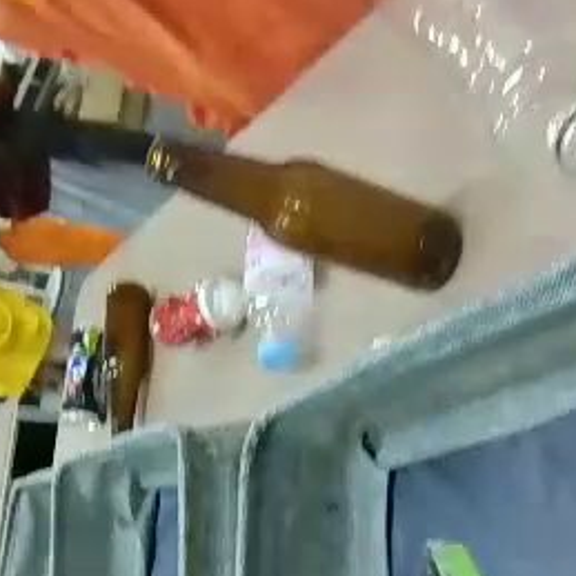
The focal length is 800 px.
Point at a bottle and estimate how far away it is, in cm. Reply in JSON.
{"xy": [319, 210], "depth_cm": 43.1}
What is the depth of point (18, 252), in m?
2.863
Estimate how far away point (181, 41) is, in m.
0.738
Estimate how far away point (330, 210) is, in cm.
43.2
